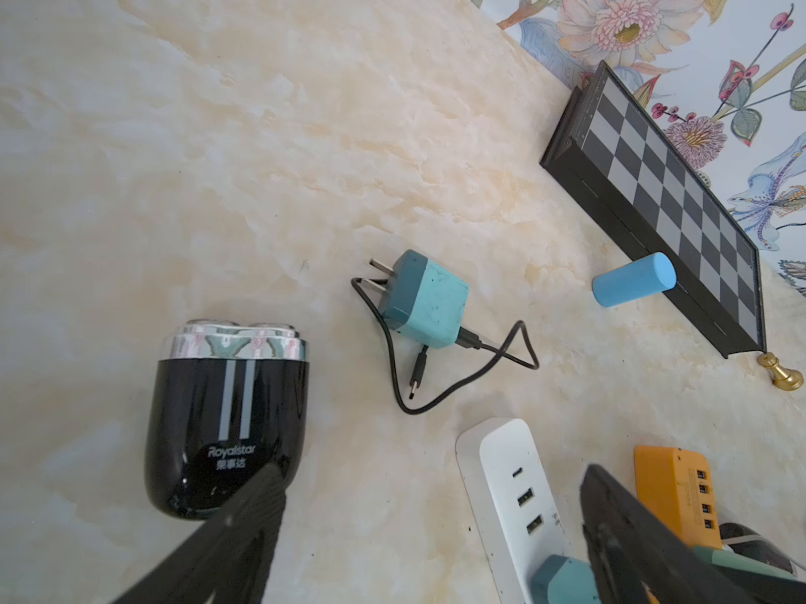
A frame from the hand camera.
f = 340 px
(1) With y pointing up, when moving the mouse from the white power strip to the teal charger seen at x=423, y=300, is the vertical offset positive or negative?
Solution: positive
(2) Suppose the white power strip leans over sideways onto the black shaver. Which side of the white power strip should be propped, left or right, camera's view?
Solution: left
(3) When a scanner sweeps this picture from top to bottom, does it reach the teal charger earlier than the white power strip?
Solution: yes
(4) A curtain drawn sideways across the camera's view hides the black shaver sooner than the white power strip. Was it drawn from the left or right?
Solution: left
